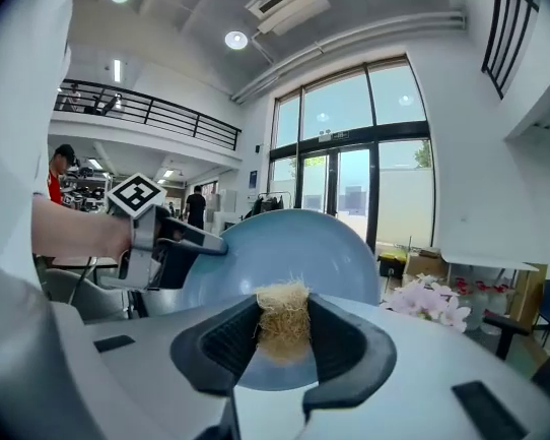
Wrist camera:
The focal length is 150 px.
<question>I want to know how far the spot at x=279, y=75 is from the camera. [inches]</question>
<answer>118.9</answer>
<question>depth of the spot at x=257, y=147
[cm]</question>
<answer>381.5</answer>
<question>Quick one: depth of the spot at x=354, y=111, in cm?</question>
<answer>238.7</answer>
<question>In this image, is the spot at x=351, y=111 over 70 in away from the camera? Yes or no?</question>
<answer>yes</answer>
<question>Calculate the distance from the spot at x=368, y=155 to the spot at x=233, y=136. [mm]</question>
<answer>3891</answer>
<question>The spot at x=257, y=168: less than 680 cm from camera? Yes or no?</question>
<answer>yes</answer>
